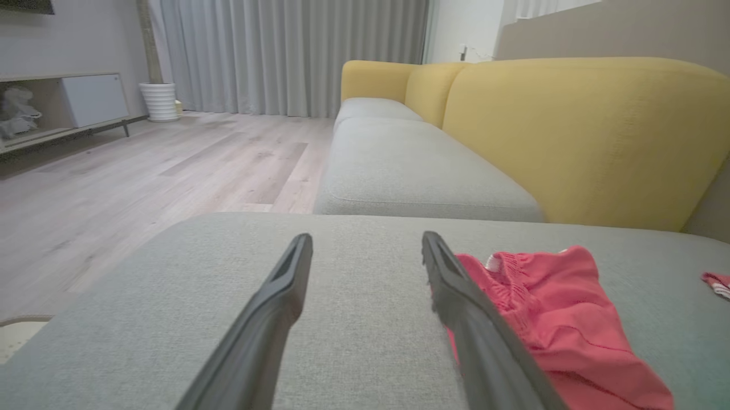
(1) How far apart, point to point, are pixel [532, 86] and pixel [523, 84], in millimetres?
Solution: roughly 53 mm
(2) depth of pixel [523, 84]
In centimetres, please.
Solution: roughly 86.7 cm
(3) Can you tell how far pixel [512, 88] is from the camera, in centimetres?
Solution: roughly 91.3 cm
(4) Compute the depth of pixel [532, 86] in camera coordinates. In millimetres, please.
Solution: roughly 823 mm
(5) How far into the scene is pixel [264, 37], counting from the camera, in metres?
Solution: roughly 3.208 m
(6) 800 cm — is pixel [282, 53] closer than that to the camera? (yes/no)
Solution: yes
